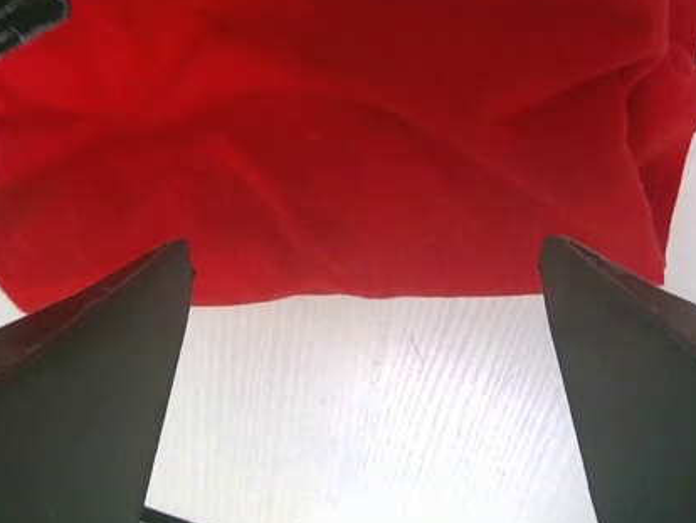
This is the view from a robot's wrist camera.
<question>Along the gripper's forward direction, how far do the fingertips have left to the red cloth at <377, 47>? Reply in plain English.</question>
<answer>7.2 centimetres more.</answer>
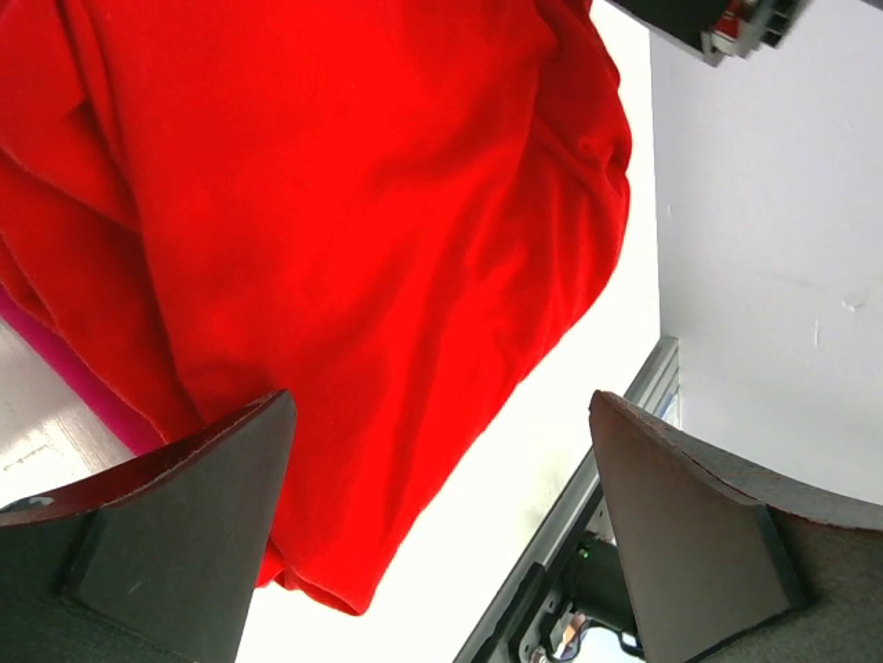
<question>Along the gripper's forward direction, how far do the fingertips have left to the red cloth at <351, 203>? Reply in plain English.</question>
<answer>5.5 centimetres more.</answer>
